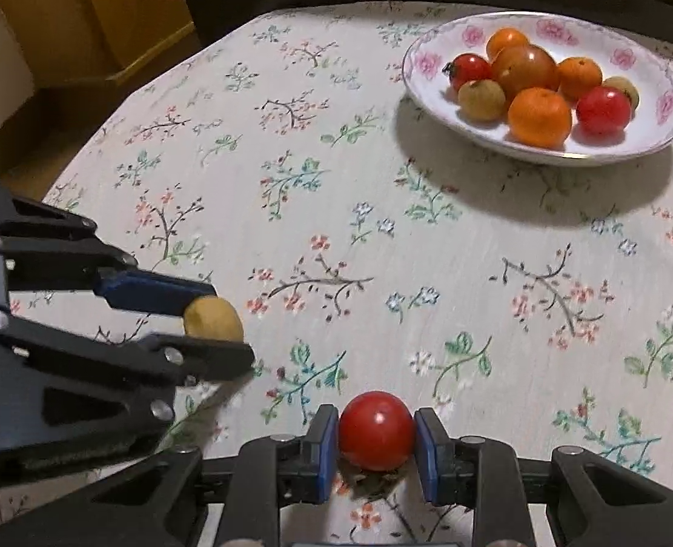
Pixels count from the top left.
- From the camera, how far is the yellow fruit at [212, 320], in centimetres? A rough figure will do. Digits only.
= 18
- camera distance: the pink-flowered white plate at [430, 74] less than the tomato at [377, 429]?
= no
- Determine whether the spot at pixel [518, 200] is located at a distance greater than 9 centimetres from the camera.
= yes
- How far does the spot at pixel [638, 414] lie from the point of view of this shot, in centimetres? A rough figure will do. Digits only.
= 14
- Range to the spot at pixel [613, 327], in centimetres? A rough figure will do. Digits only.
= 16
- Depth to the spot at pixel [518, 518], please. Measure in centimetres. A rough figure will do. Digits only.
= 6
